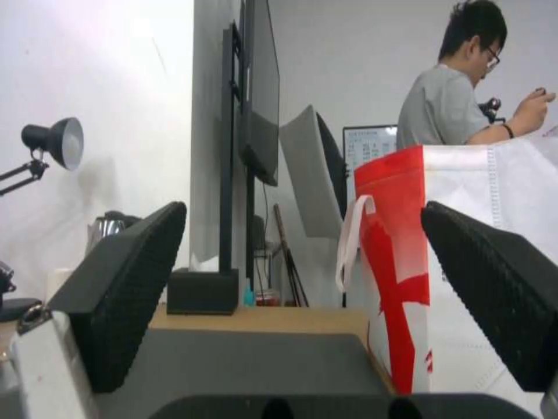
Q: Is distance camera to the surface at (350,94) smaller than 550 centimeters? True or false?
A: true
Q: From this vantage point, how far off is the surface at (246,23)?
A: 97.4 centimeters
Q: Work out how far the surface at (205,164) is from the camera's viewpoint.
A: 111.0 centimeters
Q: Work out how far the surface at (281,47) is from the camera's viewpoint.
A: 323.6 centimeters
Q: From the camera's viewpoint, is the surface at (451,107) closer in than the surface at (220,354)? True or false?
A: false
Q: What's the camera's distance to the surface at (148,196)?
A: 99.3 centimeters
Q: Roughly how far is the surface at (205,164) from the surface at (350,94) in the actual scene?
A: 238.4 centimeters
